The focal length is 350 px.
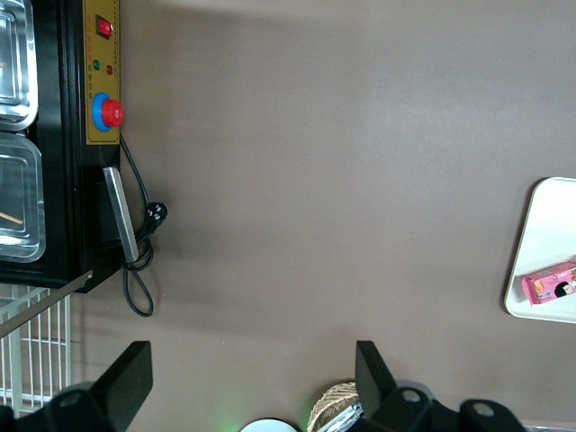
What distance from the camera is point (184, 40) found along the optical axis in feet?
1.87

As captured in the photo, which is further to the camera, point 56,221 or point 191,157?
point 191,157

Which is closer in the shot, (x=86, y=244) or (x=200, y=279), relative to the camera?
(x=86, y=244)

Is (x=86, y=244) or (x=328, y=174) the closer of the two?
(x=86, y=244)

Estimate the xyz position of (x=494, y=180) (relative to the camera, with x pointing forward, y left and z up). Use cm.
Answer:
(58.7, -34.5, 6.8)

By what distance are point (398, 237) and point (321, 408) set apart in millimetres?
346

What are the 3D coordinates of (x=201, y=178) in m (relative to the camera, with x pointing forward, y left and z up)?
(0.612, 0.157, 0.074)

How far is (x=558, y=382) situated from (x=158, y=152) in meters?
0.85

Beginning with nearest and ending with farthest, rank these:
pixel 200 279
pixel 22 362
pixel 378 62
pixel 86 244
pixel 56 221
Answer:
pixel 56 221
pixel 86 244
pixel 378 62
pixel 200 279
pixel 22 362

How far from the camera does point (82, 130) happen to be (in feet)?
1.58

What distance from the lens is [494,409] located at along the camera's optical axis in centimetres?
8.9

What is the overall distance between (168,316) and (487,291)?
598mm

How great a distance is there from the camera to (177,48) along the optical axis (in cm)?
57.1

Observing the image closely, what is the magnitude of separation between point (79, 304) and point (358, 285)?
542 millimetres

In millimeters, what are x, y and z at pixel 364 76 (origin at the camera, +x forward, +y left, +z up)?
(564, -121, 233)

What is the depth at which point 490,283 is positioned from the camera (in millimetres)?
628

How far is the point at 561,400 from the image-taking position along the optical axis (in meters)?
0.67

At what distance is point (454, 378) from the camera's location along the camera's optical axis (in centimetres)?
67.1

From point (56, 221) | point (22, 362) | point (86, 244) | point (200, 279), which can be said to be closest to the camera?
point (56, 221)

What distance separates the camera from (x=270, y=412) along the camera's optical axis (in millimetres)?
704

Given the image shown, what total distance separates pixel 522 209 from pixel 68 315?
2.835 feet

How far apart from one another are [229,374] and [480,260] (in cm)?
52.0

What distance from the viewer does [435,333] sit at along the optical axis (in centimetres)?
65.3
